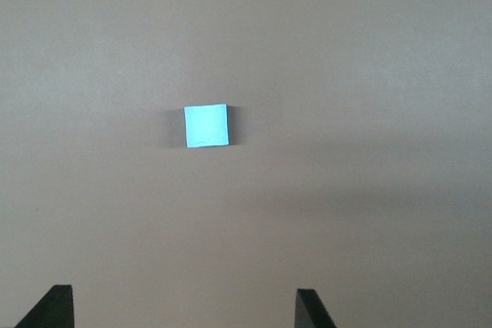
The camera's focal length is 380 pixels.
(1) Say the move that gets the fingers lined up with the blue block at pixel (207,121). Reply in plain English.
Solution: Depth aside, aligning with the blue block at pixel (207,121) needs a move of 7 mm to the right and 94 mm up.
(2) How far in front of the tool tip does the blue block at pixel (207,121) sit along the gripper's axis, ignoring sideways offset? Reply in plain English.
Solution: To be level with the blue block at pixel (207,121), the gripper must still advance 394 mm.
